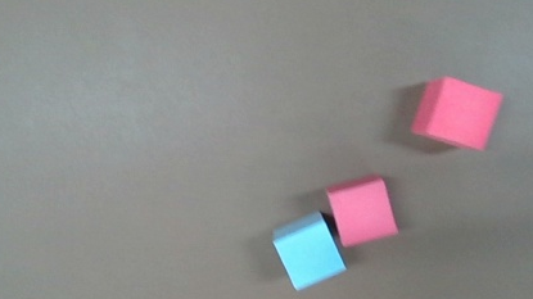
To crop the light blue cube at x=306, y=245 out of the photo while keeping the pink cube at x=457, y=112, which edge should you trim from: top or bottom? bottom
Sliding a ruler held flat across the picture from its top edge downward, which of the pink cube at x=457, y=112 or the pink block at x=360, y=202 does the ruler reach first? the pink cube
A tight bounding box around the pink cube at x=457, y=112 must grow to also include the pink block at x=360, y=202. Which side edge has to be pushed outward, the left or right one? left
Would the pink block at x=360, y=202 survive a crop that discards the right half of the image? no
